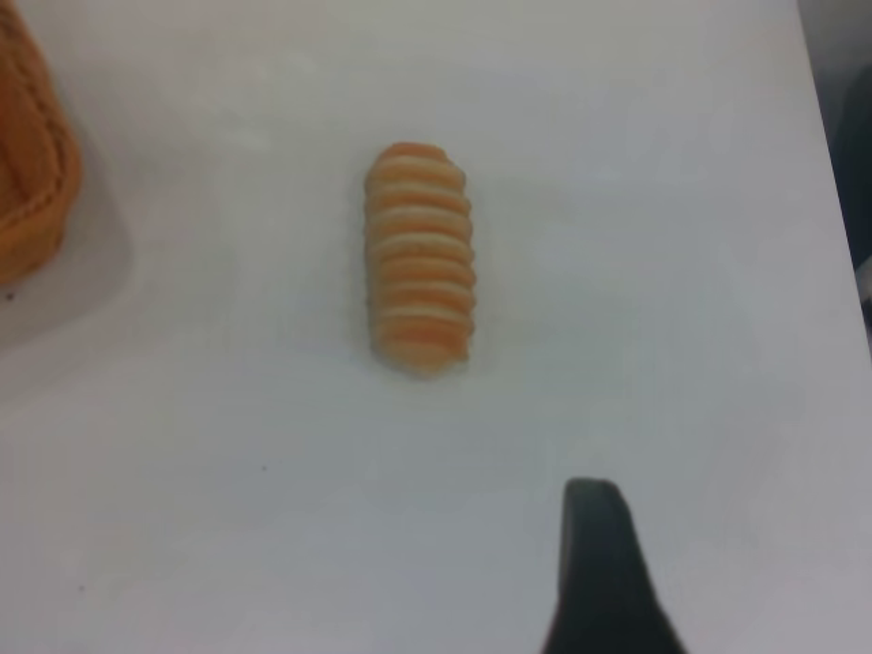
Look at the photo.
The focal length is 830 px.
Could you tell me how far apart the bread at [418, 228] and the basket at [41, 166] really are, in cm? 21.4 centimetres.
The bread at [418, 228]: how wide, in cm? 6.1 centimetres.
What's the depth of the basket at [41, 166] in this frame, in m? 0.468 metres.
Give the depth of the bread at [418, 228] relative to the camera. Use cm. 47.0 centimetres.
